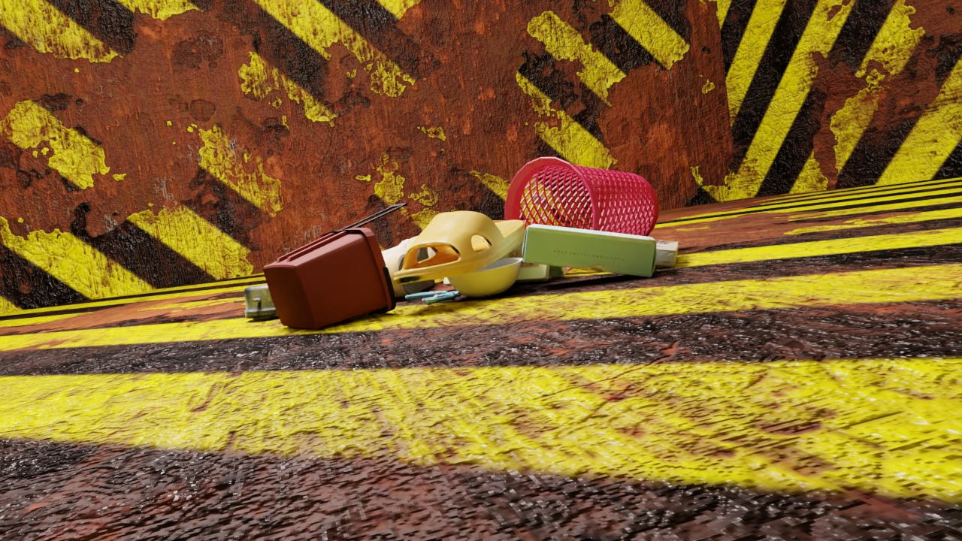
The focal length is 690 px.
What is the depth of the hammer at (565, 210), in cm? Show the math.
Edges: (533, 207), (592, 213)
Real size parallel to the image plane: about 11.4 cm
Apparent size = sqrt((592 - 533)^2 + (213 - 207)^2) = 59 px
Distance = focal length * real size / apparent size = 690 * 11.4 / 59 = 133.3 cm
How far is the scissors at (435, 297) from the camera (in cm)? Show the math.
Edges: (404, 297), (459, 295)
Real size parallel to the image plane: about 8.1 cm
Apparent size = sqrt((459 - 404)^2 + (297 - 295)^2) = 55 px
Distance = focal length * real size / apparent size = 690 * 8.1 / 55 = 101.6 cm
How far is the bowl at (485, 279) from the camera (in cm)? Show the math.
Edges: (451, 284), (522, 258)
Real size parallel to the image plane: about 10.4 cm
Apparent size = sqrt((522 - 451)^2 + (284 - 258)^2) = 76 px
Distance = focal length * real size / apparent size = 690 * 10.4 / 76 = 94.4 cm
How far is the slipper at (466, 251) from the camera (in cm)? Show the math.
Edges: (406, 250), (523, 238)
Real size parallel to the image plane: about 16.1 cm
Apparent size = sqrt((523 - 406)^2 + (250 - 238)^2) = 118 px
Distance = focal length * real size / apparent size = 690 * 16.1 / 118 = 94.1 cm
